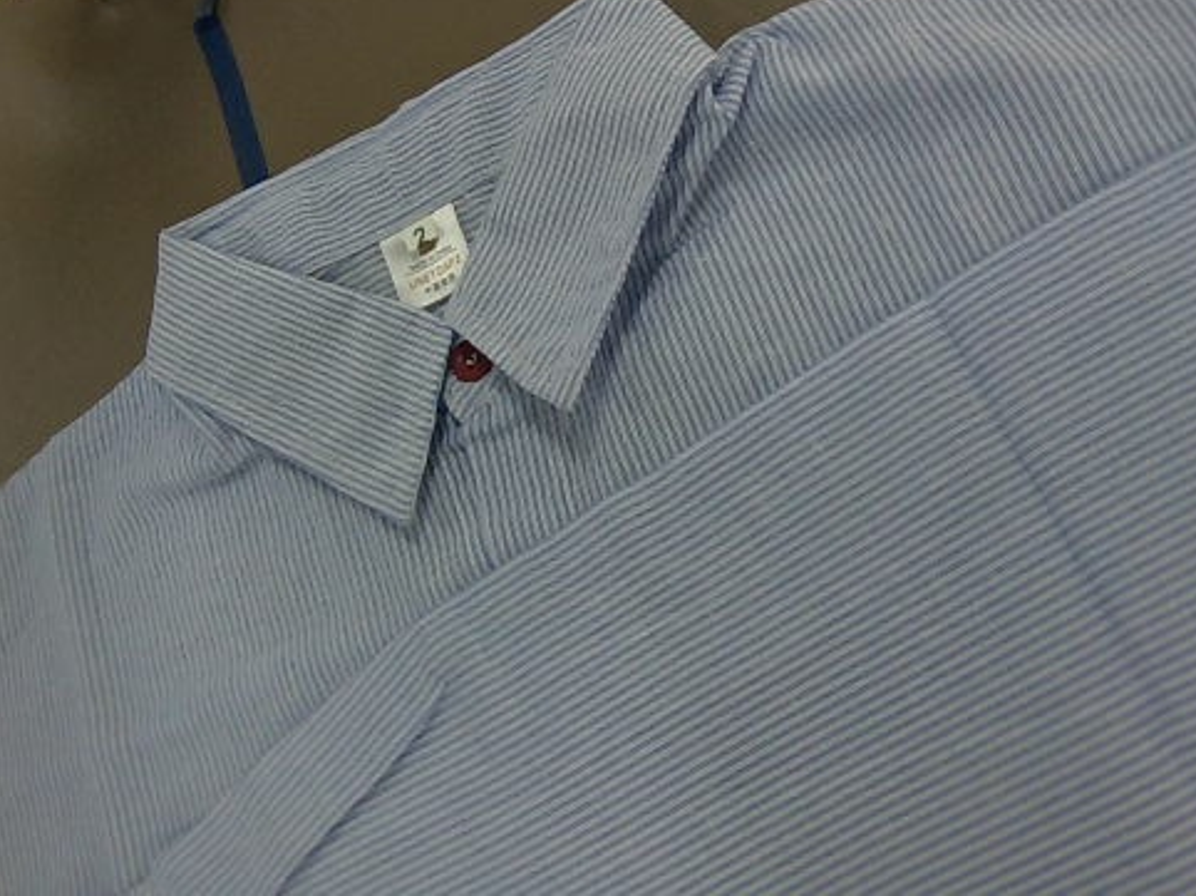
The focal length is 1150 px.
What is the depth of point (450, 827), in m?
0.282
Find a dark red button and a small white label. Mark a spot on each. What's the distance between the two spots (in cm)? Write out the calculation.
Dark red button: pixel (467, 363), depth ≈ 30.9 cm
Small white label: pixel (428, 251), depth ≈ 32.7 cm
Offset in the image plane ≈ 3.4 cm
Depth offset = 32.7 − 30.9 = 1.8 cm
Straight-line distance = √(offset in the image plane² + depth offset²) = √(3.4² + 1.8²) = 3.8 cm
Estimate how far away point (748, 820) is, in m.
0.255
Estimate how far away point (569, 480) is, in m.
0.293
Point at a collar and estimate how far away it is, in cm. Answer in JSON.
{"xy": [328, 373], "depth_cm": 32.6}
